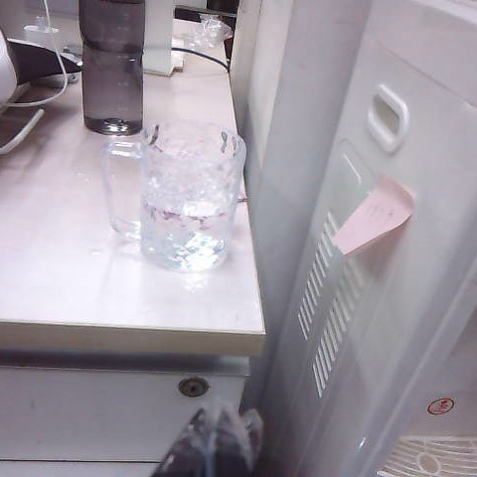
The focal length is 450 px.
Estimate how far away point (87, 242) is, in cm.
37.2
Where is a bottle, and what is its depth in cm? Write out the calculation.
Pixel: (111, 24)
Edge pixels: (82, 67), (141, 67)
Span in pixels = 141 - 82 = 59 px
True span: about 6.6 cm
Depth = focal length * true span / span in pixels = 450 * 6.6 / 59 = 50.3 cm
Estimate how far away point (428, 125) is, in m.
0.331
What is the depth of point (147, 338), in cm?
31.2
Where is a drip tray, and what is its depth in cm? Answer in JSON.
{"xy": [436, 456], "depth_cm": 46.3}
